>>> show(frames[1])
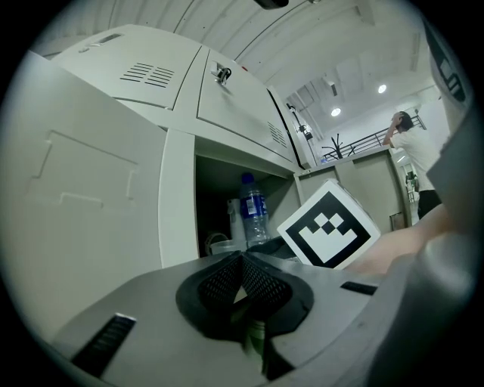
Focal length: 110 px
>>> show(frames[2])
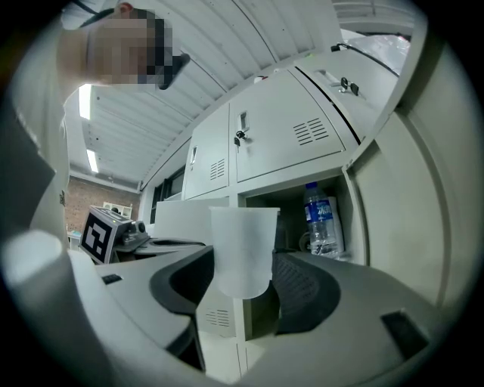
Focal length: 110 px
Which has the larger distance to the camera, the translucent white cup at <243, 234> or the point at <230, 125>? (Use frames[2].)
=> The point at <230, 125>.
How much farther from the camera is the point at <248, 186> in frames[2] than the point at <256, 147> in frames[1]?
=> 9.7 cm.
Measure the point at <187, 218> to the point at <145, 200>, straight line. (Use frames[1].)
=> 3.6 cm.
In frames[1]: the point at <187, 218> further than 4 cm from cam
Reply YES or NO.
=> YES.
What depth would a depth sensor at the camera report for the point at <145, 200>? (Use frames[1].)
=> 6.8 cm.
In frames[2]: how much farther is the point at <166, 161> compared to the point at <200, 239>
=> 185.8 cm.
